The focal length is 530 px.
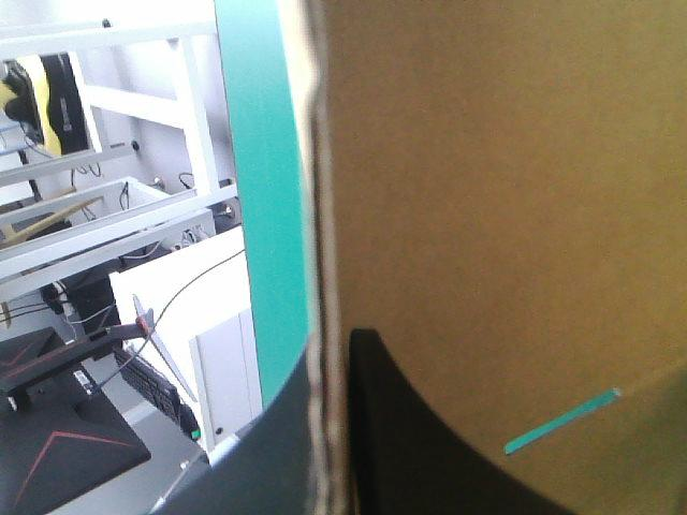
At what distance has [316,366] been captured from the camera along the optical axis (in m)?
0.098

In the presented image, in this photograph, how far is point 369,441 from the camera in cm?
7.7

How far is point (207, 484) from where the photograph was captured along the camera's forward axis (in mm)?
65

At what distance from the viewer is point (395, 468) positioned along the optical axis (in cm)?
6.8

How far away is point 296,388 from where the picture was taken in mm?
90

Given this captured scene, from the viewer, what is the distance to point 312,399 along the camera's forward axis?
8.7 centimetres

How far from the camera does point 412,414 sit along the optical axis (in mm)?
82

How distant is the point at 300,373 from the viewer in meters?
0.095

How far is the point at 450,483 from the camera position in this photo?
0.208 feet
